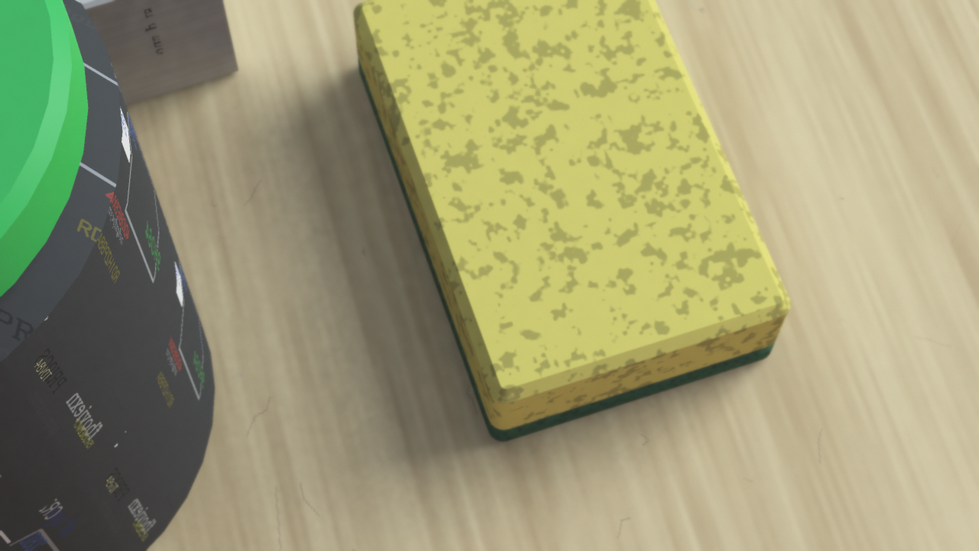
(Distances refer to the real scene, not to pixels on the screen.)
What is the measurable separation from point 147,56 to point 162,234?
8.8 cm

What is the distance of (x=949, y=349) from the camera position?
35.0 cm

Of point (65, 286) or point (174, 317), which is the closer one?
point (65, 286)

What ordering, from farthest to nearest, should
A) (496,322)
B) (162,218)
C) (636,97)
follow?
(636,97) → (496,322) → (162,218)

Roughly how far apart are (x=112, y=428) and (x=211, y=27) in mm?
111

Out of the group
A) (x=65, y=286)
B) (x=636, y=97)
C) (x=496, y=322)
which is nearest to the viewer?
(x=65, y=286)

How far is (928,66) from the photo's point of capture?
0.379 metres

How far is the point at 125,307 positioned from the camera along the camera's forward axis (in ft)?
0.847

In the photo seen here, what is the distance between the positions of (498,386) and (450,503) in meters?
0.030

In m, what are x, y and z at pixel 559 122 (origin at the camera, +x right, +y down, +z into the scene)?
(0.014, -0.031, 0.343)

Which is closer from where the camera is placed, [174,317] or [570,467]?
[174,317]

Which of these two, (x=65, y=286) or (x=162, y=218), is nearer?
(x=65, y=286)

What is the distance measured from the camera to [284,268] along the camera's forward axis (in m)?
0.355

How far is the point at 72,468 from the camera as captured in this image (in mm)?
272

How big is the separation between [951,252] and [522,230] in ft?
0.310

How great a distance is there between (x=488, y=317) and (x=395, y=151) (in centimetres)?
4.8

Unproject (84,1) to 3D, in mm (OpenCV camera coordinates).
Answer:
(-79, -54, 336)

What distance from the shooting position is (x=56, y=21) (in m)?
0.230

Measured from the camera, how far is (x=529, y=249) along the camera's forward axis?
331mm

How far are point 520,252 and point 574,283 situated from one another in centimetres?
1.2

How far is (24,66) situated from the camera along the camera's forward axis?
0.226m

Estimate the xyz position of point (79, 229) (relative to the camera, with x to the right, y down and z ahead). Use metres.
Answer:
(-0.056, -0.006, 0.236)

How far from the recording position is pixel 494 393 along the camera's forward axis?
32.0cm
